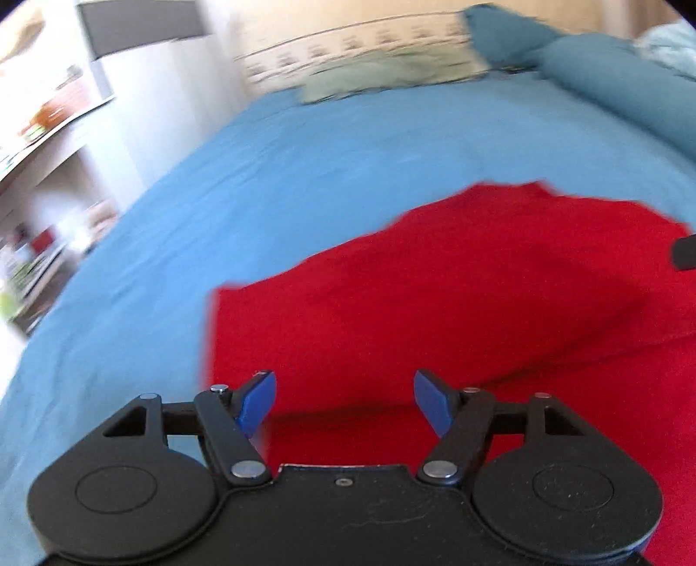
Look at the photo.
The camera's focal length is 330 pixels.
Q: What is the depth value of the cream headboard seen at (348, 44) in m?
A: 1.046
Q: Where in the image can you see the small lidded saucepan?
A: No small lidded saucepan visible
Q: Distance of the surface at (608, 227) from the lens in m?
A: 0.227
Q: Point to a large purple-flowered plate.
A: Can't see any large purple-flowered plate
